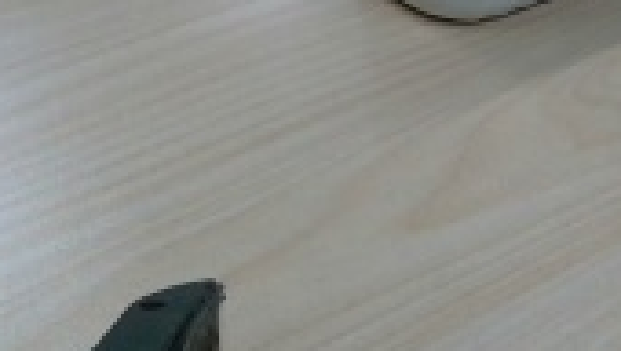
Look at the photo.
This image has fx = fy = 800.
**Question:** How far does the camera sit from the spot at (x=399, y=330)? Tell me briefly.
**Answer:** About 6.3 inches.

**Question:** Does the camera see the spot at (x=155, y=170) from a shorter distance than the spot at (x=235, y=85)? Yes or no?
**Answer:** Yes

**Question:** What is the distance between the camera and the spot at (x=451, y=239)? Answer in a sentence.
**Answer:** That's 7.1 inches.

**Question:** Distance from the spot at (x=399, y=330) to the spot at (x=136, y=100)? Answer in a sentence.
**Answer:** I get 4.5 inches.

